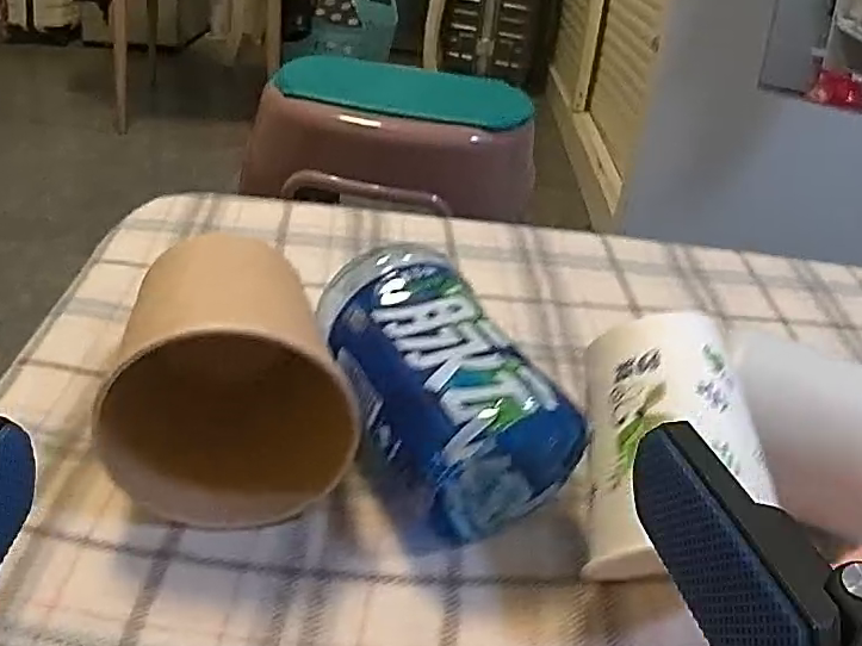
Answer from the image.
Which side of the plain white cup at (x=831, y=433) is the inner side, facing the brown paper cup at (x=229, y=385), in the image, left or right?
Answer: left
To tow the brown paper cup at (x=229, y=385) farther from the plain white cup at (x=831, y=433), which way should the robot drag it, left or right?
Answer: left
